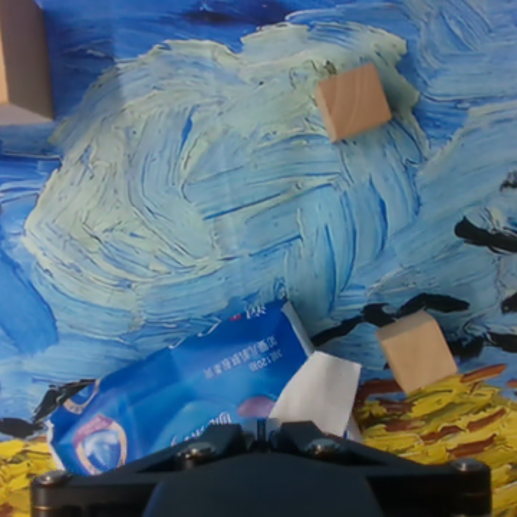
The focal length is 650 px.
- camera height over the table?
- 0.355 meters
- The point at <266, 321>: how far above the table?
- 0.034 meters
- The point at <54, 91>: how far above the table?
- 0.000 meters
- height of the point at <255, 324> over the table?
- 0.034 meters
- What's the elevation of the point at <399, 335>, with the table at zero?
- 0.026 meters
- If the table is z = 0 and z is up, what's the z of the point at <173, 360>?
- 0.033 meters
